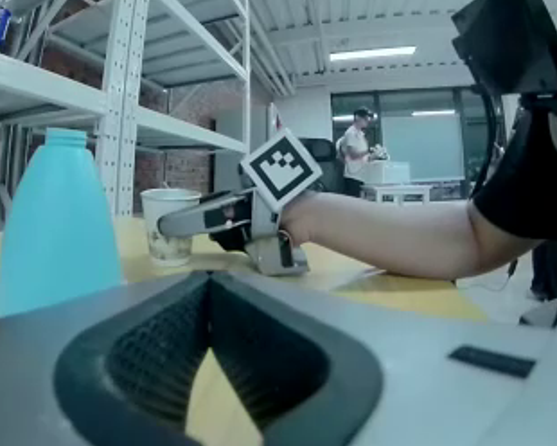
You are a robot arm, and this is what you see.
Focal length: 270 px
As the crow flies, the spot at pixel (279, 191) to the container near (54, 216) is 21.3 cm.
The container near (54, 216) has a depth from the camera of 11.4 cm.
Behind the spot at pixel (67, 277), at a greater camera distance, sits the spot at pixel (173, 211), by 18.0 cm.
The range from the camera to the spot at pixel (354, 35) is 297.7 cm.
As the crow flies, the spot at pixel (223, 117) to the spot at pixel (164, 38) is 148.7 cm.
